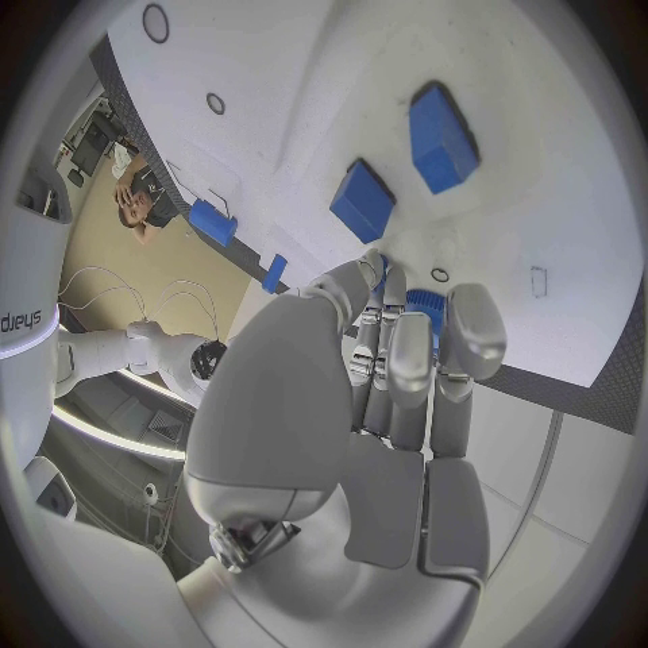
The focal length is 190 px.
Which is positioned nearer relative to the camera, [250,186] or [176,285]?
[250,186]

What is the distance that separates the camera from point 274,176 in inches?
3.88

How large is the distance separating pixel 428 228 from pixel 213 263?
1839mm

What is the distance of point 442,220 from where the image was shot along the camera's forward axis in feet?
0.214

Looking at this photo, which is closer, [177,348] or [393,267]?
[393,267]

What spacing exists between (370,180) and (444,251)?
47 mm

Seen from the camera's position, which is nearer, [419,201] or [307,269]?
[419,201]

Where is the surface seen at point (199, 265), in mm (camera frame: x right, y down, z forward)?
(-1180, -450, 1425)

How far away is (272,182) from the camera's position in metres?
0.106

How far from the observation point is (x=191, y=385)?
0.275 m

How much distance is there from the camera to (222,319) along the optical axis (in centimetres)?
169.6

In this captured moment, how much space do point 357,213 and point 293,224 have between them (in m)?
0.092

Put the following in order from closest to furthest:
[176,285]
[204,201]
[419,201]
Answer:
[419,201]
[204,201]
[176,285]

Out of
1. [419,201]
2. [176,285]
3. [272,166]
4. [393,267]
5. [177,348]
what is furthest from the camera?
[176,285]

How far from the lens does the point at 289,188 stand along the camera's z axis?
103 mm

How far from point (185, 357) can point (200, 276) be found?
59.62 inches

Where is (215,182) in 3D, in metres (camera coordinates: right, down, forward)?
(-0.088, -0.091, 0.113)

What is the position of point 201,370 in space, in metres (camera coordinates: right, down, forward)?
(-0.219, 0.062, 0.275)

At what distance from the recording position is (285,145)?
72mm

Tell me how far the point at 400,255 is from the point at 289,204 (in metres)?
0.080

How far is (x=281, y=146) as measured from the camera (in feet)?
0.234

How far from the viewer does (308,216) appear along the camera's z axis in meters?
0.117

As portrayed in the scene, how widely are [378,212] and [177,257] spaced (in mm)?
1901
